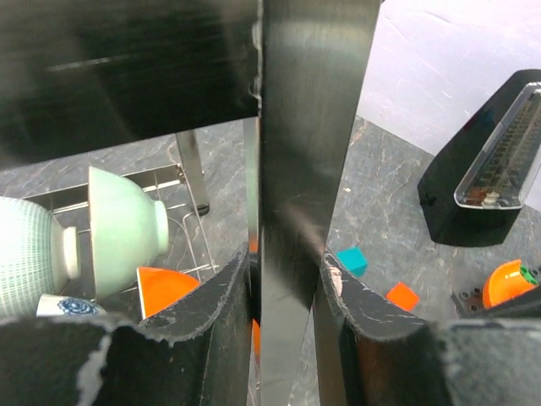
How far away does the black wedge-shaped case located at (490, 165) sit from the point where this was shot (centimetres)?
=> roughly 36.6 cm
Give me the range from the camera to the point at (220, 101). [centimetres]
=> roughly 6.8 cm
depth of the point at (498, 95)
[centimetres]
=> roughly 34.7 cm
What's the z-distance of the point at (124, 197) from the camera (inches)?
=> roughly 12.0 in
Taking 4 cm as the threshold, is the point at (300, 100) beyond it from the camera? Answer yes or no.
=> yes
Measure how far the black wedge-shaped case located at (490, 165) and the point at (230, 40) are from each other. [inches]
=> roughly 15.2 in
